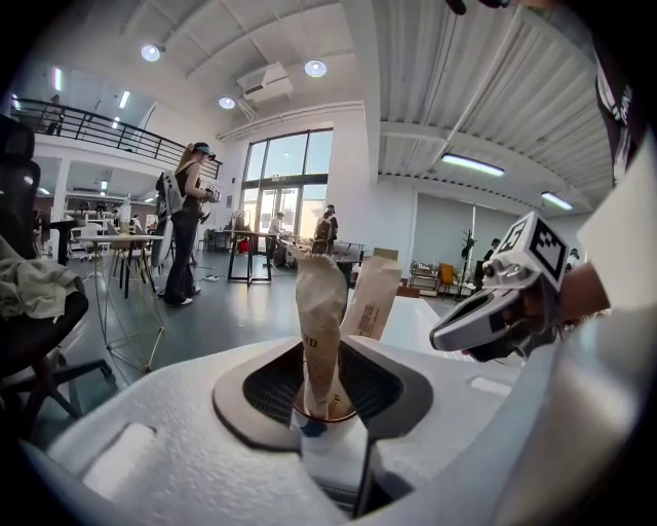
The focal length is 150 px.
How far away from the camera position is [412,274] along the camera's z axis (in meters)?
3.504

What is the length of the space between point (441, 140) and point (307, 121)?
382.6 cm

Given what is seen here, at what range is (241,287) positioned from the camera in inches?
74.93

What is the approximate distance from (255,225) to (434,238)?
17.106ft

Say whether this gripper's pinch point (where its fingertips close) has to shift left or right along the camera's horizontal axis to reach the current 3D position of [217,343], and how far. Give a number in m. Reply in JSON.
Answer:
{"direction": "left", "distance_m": 0.738}

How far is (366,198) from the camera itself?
140.02 inches

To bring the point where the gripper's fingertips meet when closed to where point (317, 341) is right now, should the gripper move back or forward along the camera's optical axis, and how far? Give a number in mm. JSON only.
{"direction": "back", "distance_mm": 21}

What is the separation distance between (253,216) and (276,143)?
8.442ft

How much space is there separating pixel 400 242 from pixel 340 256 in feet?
4.975

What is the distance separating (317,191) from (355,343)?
179.71 inches

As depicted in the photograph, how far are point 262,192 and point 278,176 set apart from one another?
2.455 ft

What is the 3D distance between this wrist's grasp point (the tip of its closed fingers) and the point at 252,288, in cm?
210.8

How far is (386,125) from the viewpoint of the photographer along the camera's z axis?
1705mm

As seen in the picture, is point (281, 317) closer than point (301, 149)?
Yes

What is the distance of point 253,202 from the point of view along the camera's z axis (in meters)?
4.638

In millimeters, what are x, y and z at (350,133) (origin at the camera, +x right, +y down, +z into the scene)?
(627, -3393, 3386)

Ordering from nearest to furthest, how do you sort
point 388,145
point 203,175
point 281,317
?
point 281,317
point 388,145
point 203,175

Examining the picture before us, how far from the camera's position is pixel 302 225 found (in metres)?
4.374

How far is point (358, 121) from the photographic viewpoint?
10.725 ft

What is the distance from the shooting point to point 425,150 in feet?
6.956

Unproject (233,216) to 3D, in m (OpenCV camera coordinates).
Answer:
(-3.024, -1.470, 4.498)

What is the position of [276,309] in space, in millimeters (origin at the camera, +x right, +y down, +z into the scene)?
(-504, 486, 1483)

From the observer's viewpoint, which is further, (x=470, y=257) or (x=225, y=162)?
(x=225, y=162)

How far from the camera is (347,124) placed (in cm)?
336.4

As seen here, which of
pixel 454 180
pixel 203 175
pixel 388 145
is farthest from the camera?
pixel 203 175

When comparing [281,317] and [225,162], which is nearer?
[281,317]

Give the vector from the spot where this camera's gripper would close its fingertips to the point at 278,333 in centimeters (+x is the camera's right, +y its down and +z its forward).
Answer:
(-38.1, 50.6, 100.6)
